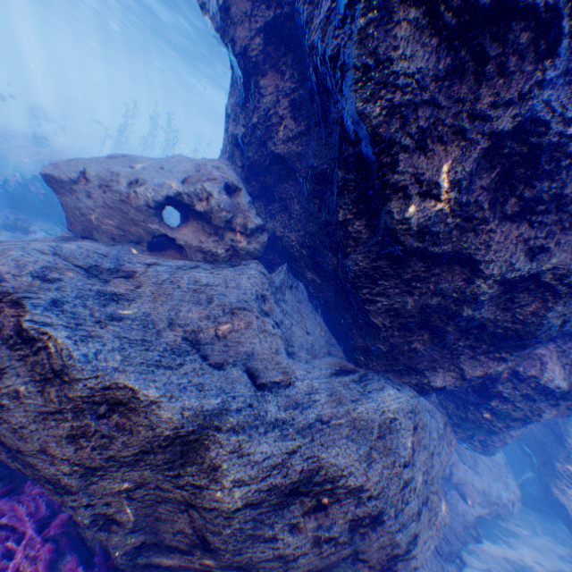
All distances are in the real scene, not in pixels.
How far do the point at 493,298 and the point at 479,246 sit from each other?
687 mm

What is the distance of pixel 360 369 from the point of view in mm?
4500

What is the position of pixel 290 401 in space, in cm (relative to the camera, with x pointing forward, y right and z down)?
(345, 5, 140)

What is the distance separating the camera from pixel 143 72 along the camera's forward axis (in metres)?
38.3

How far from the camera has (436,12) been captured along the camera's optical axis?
203cm

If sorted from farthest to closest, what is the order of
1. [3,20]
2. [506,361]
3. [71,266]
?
1. [3,20]
2. [506,361]
3. [71,266]

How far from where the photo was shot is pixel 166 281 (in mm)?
4180

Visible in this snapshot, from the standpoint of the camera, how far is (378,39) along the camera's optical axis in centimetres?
217

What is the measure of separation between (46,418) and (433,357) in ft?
15.4

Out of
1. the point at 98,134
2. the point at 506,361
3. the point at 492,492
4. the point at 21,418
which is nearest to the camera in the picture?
the point at 21,418

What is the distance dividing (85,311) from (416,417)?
15.3ft

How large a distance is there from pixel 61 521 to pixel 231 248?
14.3 feet

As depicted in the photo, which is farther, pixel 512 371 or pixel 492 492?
pixel 492 492

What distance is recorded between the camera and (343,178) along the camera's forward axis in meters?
3.12

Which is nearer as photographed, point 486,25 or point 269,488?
point 486,25

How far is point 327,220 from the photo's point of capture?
12.9ft

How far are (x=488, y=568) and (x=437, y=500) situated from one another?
369 cm

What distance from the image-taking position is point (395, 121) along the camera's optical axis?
7.80 ft

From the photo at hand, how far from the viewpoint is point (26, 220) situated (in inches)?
403

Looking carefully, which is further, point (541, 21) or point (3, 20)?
point (3, 20)

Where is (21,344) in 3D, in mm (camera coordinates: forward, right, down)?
(2730, -2530, 559)

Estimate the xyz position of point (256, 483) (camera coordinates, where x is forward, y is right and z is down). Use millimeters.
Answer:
(2920, -297, 2021)

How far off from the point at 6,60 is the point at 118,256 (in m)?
70.3
